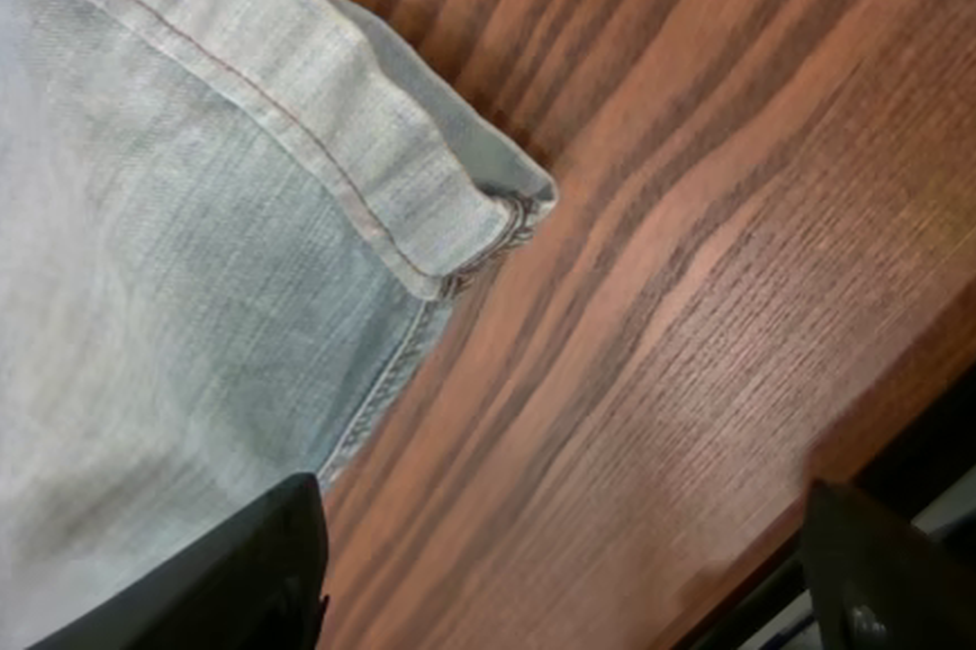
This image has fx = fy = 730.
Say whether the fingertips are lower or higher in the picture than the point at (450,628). higher
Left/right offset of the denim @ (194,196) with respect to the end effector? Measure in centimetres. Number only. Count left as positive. 8.6
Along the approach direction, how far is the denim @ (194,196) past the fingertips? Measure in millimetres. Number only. 79
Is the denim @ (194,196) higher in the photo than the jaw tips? yes
